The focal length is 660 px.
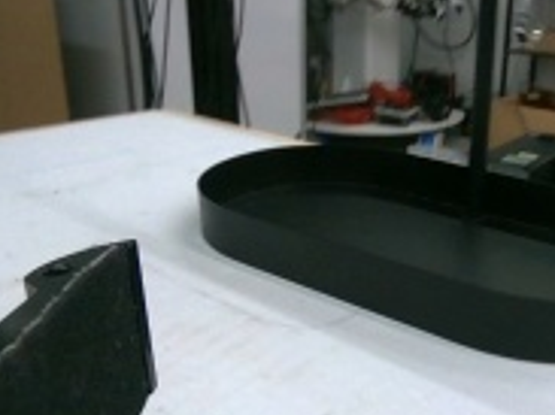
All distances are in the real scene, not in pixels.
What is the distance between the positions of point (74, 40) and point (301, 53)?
818mm

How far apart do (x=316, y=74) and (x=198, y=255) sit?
2916 millimetres

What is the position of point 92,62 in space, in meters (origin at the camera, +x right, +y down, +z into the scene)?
(-0.586, -0.471, 2.303)

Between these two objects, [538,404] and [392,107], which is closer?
[538,404]

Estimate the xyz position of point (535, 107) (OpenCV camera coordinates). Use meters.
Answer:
(1.085, -0.425, 2.663)

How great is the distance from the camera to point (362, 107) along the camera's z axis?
121.23 inches

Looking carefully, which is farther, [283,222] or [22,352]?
[283,222]

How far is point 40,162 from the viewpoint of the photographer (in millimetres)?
575

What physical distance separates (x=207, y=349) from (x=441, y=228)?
7.23 inches

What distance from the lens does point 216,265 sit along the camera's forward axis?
36.8cm

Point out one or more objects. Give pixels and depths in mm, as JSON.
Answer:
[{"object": "black oval tray", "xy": [356, 265], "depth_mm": 309}, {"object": "black T-shaped stand", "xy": [486, 59], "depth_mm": 377}]

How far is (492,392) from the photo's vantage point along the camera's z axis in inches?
9.68

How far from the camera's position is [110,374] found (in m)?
0.086

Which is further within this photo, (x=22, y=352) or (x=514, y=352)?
(x=514, y=352)

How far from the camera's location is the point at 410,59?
11.937ft

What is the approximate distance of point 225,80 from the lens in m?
1.535

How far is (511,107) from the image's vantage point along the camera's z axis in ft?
8.724

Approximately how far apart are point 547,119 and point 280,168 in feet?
7.749
